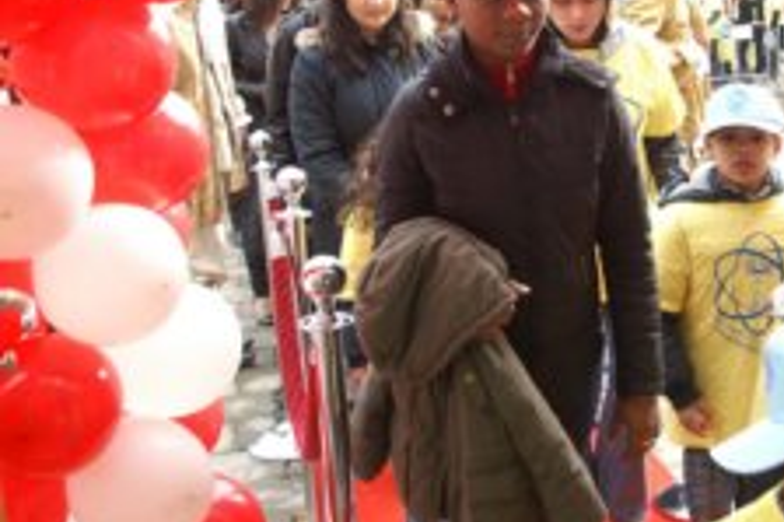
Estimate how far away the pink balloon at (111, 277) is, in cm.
232.8
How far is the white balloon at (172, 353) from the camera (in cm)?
252.3
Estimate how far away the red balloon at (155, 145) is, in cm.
254.7
